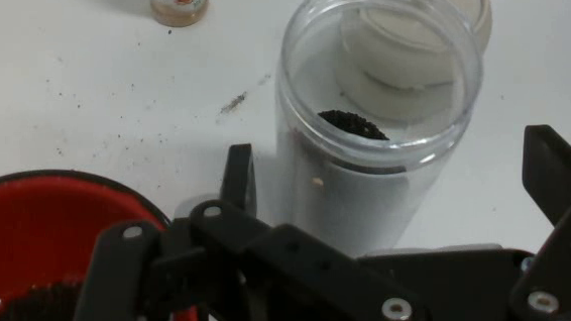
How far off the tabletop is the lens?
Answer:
The camera is at 33.5 centimetres.
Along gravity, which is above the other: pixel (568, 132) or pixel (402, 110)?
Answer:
Pixel (402, 110) is higher.
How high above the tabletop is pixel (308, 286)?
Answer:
It's 22.9 centimetres up.
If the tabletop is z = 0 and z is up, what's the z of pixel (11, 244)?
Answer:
It's 3.2 centimetres up.
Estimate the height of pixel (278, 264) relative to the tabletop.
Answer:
Its height is 22.4 centimetres.
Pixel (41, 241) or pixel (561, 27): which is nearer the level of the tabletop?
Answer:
Pixel (561, 27) is lower.
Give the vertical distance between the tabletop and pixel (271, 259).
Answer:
It's 22.2 centimetres up.
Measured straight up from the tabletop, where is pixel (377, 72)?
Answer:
Its height is 6.1 centimetres.
